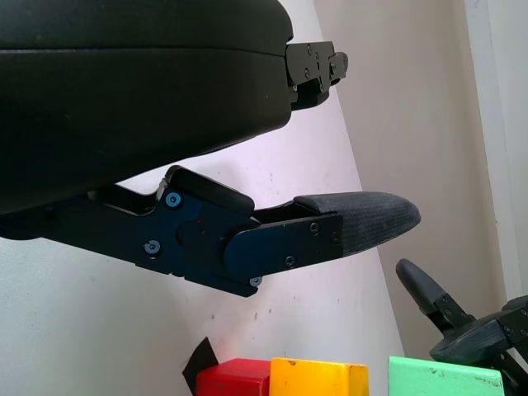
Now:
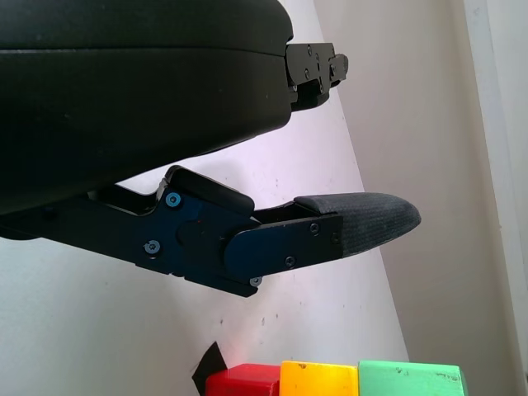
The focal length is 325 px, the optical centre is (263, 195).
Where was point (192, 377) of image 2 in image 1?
[182, 372]
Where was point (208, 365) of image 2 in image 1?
[199, 361]
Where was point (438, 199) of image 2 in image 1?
[435, 195]
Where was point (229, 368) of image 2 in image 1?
[220, 363]
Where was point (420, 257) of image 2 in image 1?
[416, 253]
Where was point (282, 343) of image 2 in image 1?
[275, 338]
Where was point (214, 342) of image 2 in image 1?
[206, 338]
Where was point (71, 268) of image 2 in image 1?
[58, 264]
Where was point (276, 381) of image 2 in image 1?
[266, 377]
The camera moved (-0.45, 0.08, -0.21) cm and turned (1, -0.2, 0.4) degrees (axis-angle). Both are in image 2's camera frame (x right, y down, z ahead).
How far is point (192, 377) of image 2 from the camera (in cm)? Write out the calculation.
Same point in image 1: (182, 372)
Lens distortion: small
With the camera's turn undone = (182, 372) rotated by (-1, 0.2, -0.4) degrees = (184, 380)
Parallax in x = 184 - 192 = -8 px, too small to triangulate
Estimated depth ≈ 19.5 cm
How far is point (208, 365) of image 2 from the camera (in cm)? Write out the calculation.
Same point in image 1: (199, 361)
Lens distortion: small
With the camera's turn undone = (199, 361) rotated by (-1, 0.2, -0.4) degrees = (201, 369)
Parallax in x = 201 - 208 = -7 px, too small to triangulate
Estimated depth ≈ 20.7 cm
